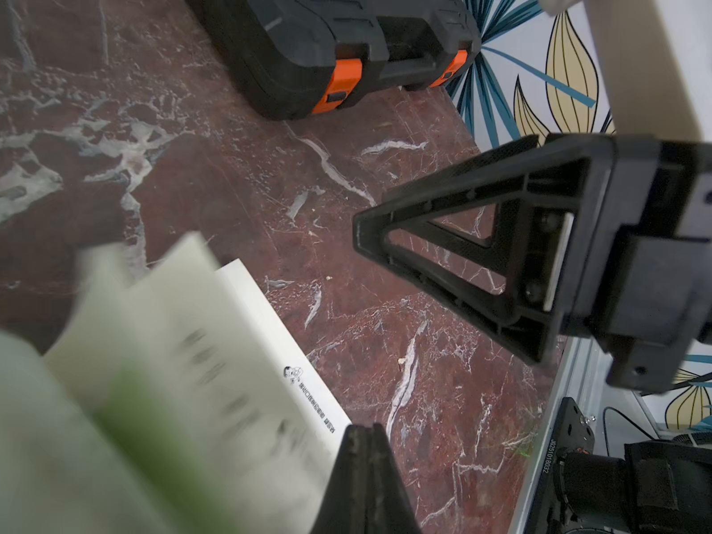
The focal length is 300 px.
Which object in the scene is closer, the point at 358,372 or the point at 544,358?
the point at 544,358

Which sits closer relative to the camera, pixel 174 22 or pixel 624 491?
pixel 174 22

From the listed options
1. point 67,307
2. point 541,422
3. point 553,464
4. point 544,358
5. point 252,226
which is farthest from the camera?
point 541,422

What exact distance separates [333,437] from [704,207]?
22.3cm

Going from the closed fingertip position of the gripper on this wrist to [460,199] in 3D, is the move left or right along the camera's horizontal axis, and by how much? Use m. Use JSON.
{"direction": "right", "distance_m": 0.033}

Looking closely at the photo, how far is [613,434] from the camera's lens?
0.46 metres

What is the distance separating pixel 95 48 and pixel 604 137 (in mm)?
302

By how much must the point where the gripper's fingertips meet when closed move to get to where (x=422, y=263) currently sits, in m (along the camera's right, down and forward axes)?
(0.023, -0.052, 0.021)

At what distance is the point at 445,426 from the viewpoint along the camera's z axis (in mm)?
290

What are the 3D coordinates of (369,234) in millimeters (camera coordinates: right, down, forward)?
(5, -12, 119)

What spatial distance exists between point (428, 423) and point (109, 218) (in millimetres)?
291

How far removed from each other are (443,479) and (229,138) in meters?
0.34

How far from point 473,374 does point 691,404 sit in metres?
0.54

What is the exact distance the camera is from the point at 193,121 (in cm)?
23.6

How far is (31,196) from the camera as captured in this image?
0.565 feet

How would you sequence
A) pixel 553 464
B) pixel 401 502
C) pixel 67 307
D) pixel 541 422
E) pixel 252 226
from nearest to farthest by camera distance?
pixel 401 502 → pixel 67 307 → pixel 252 226 → pixel 553 464 → pixel 541 422

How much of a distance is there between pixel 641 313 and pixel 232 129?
278 millimetres

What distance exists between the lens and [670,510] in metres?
0.25

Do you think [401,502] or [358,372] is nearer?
[401,502]

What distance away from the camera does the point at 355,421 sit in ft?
0.79

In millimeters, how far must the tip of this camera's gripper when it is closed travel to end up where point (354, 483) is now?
27

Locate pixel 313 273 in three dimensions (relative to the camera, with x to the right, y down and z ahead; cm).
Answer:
(-3.6, 0.5, 25.7)

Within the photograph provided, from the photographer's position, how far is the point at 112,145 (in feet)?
0.66

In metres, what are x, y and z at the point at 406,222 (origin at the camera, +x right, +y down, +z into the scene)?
(0.019, -0.015, 0.112)

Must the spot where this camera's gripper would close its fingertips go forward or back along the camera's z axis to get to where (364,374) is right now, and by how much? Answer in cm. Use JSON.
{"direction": "forward", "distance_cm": 16.1}

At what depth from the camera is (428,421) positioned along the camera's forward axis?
11.01 inches

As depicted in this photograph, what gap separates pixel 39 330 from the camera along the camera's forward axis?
159 millimetres
